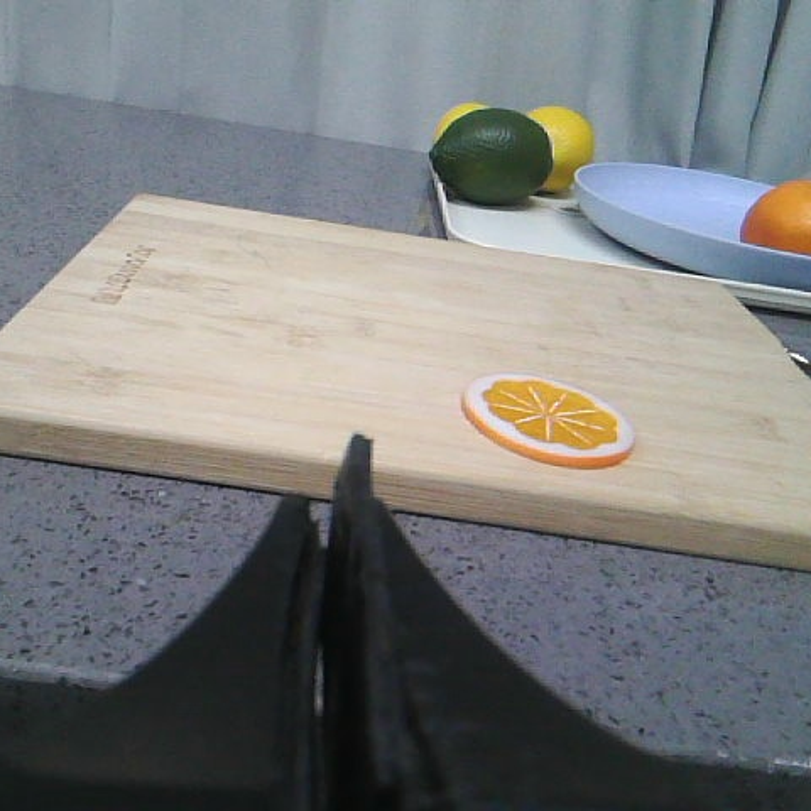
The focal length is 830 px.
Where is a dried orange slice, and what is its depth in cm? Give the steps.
Position in the image: (546, 421)
Endpoints: (464, 399), (633, 442)
Size in the image = √((633 - 464)² + (442 - 399)²) = 174 px
Physical size ≈ 5.7 cm
Depth = focal length × physical size / size in the image = 830 × 5.7 / 174 = 27.2 cm
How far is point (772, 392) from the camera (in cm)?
34.3
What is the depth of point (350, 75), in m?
0.748
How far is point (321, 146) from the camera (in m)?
0.732
